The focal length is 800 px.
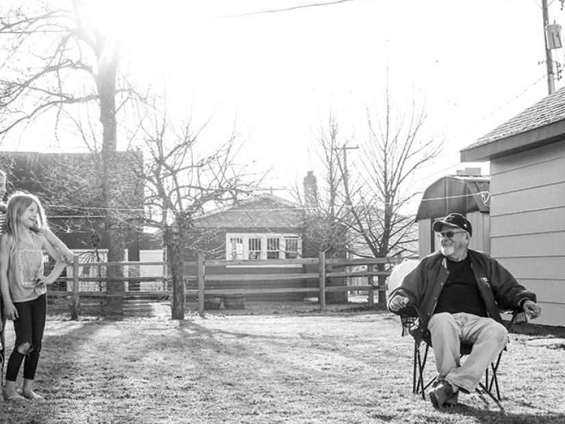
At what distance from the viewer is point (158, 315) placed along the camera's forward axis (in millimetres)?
18039

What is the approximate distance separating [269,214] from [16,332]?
2268 cm

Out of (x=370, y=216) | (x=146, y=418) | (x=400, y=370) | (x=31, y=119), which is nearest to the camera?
(x=146, y=418)

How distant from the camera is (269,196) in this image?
56.8 feet

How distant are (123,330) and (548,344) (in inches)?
239

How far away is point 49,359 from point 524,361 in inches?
175

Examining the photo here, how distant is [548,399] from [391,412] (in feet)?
3.92

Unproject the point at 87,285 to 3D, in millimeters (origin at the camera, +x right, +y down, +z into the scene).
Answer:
(-6527, 2476, 26461)

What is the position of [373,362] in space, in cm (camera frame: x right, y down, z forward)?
(85, 141, 753)

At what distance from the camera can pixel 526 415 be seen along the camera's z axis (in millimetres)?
4852

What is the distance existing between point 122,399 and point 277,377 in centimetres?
154

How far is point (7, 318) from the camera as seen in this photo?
16.7 ft

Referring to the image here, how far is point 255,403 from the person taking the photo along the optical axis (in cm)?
525

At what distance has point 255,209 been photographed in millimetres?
22666

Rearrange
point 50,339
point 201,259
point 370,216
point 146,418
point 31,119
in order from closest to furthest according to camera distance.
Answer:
1. point 146,418
2. point 50,339
3. point 201,259
4. point 31,119
5. point 370,216

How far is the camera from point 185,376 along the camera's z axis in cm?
649

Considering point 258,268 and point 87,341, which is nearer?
point 87,341

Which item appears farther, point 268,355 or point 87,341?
point 87,341

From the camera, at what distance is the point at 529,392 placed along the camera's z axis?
5713 mm

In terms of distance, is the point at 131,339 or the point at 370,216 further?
the point at 370,216

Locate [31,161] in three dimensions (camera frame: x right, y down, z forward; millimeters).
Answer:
(-8850, -1787, 27747)

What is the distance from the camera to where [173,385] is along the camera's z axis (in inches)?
236

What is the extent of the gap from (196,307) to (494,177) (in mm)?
11742
